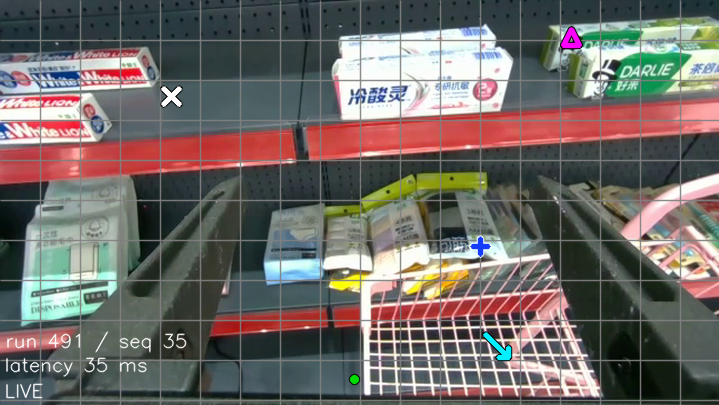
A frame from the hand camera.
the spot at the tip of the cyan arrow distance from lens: 766 mm
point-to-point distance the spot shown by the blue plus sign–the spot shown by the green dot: 565 mm
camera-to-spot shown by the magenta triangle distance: 483 mm
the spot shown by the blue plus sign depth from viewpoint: 701 mm
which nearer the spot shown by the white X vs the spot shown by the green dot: the spot shown by the white X
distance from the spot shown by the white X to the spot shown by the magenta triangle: 528 mm
